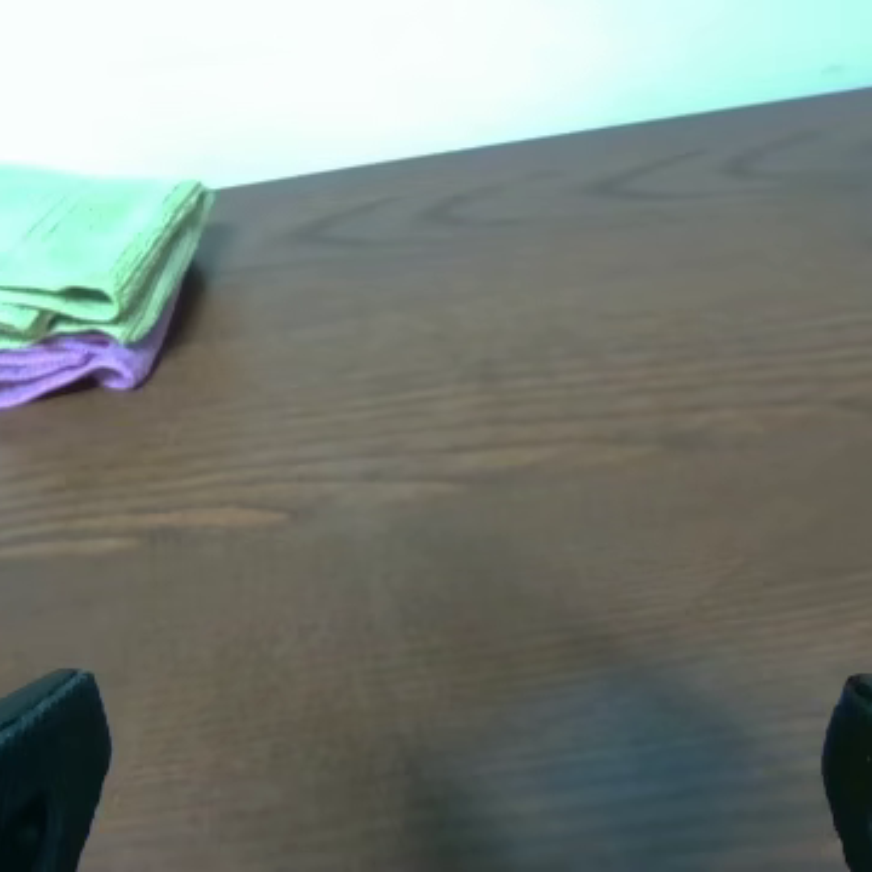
Question: The gripper must shift which way to line up with the cloth seen at <47, 253>, left or right?
Answer: left

Question: What's the camera's distance to the cloth seen at <47, 253> (mm)? A rough figure will do.
Answer: 392

